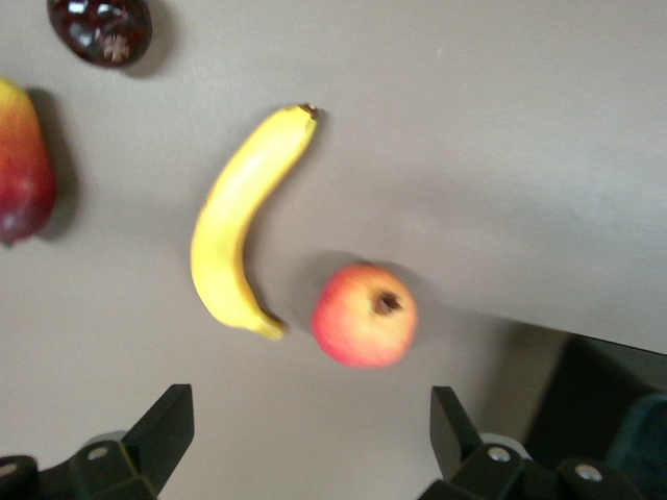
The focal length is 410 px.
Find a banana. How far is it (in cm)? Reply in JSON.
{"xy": [267, 155], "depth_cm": 28.5}
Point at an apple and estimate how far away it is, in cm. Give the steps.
Location: (365, 313)
Edges: (321, 294), (412, 340)
Span in pixels = sqrt((412 - 321)**2 + (340 - 294)**2) = 102 px
Physical span ~ 7.4 cm
Distance from the camera = focal length * physical span / span in pixels = 410 * 7.4 / 102 = 29.7 cm
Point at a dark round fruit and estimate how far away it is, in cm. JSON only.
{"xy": [107, 31], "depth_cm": 26.1}
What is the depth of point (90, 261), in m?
0.354
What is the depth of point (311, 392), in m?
0.377
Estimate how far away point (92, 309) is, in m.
0.367
